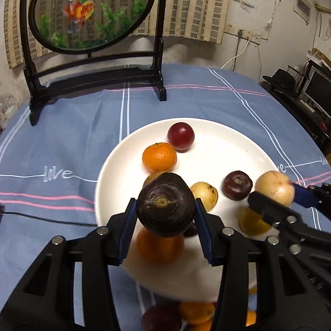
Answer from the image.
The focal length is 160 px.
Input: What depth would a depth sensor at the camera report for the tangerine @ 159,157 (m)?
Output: About 0.186 metres.
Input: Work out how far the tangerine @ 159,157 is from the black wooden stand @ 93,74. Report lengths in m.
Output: About 0.309 metres.
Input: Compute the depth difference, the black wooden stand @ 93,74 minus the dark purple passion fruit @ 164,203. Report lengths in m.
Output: About 0.209 metres.
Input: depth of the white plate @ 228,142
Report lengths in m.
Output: About 0.247 metres.
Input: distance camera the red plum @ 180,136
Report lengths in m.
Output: About 0.218 metres.
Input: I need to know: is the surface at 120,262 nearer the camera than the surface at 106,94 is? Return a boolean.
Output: True
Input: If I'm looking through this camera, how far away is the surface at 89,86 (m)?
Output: About 0.328 metres.
